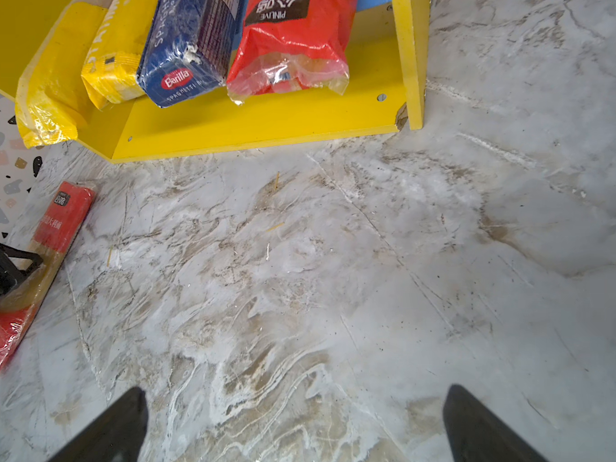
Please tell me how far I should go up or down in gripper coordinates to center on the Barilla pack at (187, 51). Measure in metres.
up by 0.096
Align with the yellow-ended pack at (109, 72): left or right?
left
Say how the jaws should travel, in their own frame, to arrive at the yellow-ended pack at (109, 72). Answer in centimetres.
left by 15.2 / up by 8.4 / forward by 21.9
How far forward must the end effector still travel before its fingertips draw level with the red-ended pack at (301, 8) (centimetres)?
14.2
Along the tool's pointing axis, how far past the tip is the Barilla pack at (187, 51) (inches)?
6.6
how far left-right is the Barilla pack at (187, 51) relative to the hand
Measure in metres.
left by 0.070
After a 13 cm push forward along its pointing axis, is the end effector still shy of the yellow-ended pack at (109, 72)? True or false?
true
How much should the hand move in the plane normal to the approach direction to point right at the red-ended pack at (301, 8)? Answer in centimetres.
right by 0.5 / up by 11.5
